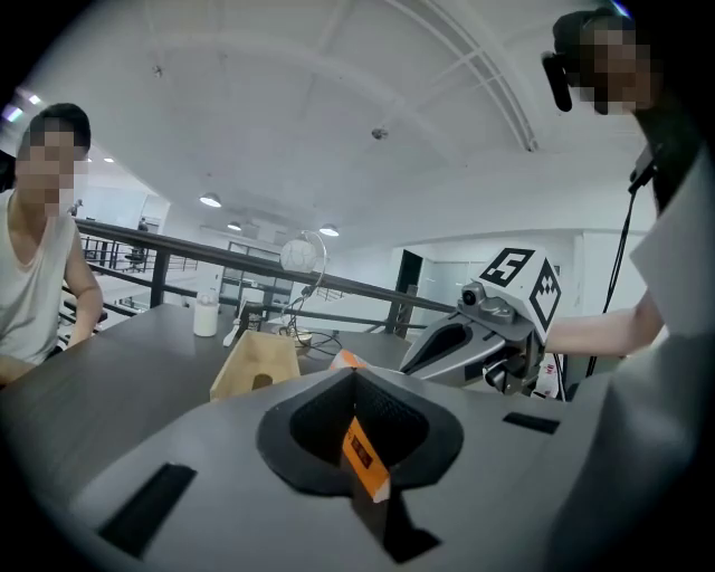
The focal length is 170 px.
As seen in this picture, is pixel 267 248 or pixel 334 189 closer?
pixel 334 189

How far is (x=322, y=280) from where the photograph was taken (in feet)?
2.834

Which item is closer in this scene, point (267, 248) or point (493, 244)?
point (493, 244)

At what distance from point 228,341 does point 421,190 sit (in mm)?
4130

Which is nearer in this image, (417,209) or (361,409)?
(361,409)

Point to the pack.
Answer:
(362, 453)

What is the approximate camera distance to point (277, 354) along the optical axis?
1.202 ft

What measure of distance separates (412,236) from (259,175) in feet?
13.063

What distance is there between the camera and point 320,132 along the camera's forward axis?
7.684 feet

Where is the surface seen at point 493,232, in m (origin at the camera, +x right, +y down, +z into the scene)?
(2.171, -0.848, 2.170)

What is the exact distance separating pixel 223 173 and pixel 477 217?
5760mm

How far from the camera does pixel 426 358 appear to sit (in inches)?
6.78

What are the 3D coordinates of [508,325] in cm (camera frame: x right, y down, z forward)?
(14.4, 3.7, 12.4)

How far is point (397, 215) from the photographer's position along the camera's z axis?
389.6 cm

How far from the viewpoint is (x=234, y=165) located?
9.827 feet

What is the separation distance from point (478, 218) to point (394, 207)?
2099 mm

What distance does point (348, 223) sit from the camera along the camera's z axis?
17.003ft

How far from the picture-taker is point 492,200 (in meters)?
2.138
